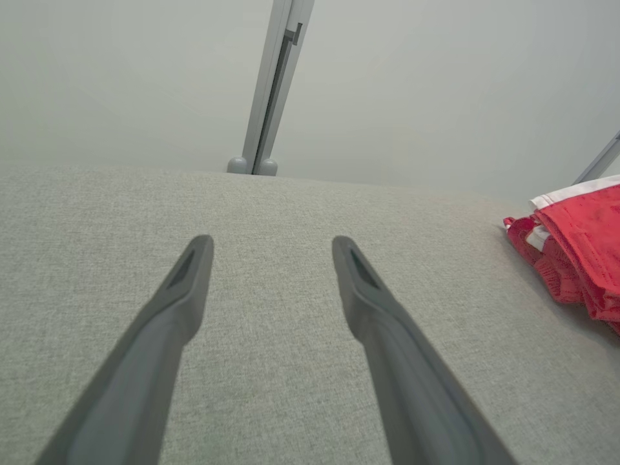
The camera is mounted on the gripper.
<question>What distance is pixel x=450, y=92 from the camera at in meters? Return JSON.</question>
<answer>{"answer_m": 0.700}</answer>
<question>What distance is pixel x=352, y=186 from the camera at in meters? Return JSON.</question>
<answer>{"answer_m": 0.438}</answer>
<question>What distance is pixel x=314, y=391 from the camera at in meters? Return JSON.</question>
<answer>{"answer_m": 0.185}</answer>
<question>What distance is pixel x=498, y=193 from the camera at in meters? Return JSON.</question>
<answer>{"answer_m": 0.976}</answer>
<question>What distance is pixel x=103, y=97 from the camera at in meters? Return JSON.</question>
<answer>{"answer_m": 0.484}</answer>
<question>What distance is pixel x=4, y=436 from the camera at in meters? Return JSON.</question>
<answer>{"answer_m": 0.123}</answer>
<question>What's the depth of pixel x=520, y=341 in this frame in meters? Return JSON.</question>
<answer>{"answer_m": 0.270}</answer>
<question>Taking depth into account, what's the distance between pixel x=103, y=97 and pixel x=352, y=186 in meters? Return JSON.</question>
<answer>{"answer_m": 0.430}</answer>
